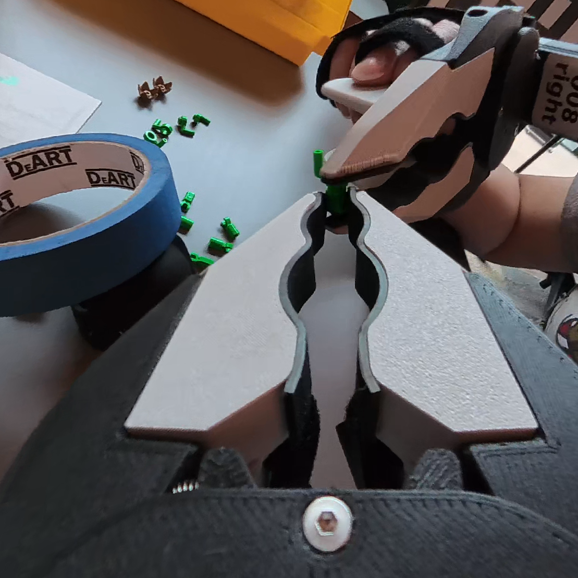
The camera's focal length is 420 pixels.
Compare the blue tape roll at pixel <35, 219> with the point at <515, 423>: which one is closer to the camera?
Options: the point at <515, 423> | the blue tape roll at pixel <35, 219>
the point at <515, 423>

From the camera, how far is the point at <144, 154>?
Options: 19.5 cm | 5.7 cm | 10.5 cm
19.5 cm

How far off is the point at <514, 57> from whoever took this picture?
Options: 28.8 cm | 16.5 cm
16.5 cm

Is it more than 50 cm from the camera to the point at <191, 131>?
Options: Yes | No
No

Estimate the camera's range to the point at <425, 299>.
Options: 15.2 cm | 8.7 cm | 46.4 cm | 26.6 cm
8.7 cm

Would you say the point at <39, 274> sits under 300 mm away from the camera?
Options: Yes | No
Yes

